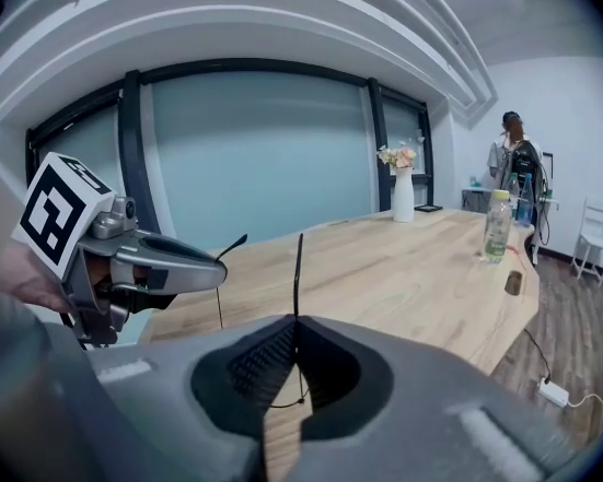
> Depth check: which is nearer the camera, pixel (266, 155) or pixel (336, 199)?
pixel (266, 155)
> Distance from camera to pixel (426, 106): does it exceed 50 centimeters? Write 1 for yes and 0 for no.
1
> the depth at pixel (300, 175)?
around 105.7 centimeters
> How far does pixel (415, 250) lie from the point of view of this shot?
around 42.4 centimeters
> How far away does pixel (287, 151) sit from the point where this was shot?
around 97.9 centimeters
> Distance of pixel (431, 301) from camera < 38 centimeters? Write 1 for yes and 0 for no.
1
> How far do you reckon pixel (287, 151) is from pixel (426, 106)?
around 184.7 centimeters
